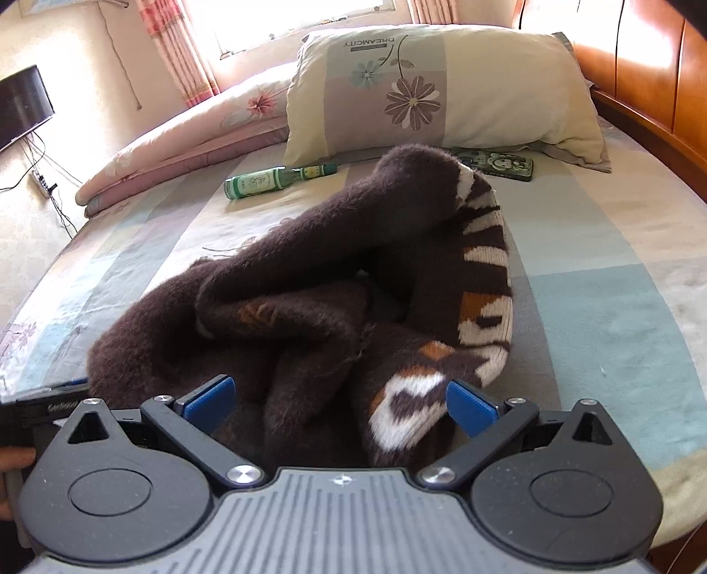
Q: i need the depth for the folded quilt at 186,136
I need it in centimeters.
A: 82.9 cm
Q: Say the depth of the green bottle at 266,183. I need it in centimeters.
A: 61.5 cm
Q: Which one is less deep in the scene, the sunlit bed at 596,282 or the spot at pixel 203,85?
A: the sunlit bed at 596,282
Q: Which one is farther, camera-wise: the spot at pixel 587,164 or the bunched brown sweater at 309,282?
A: the spot at pixel 587,164
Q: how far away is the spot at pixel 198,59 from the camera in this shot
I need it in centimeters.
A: 178.7 cm
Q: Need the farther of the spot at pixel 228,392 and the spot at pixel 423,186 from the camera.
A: the spot at pixel 423,186
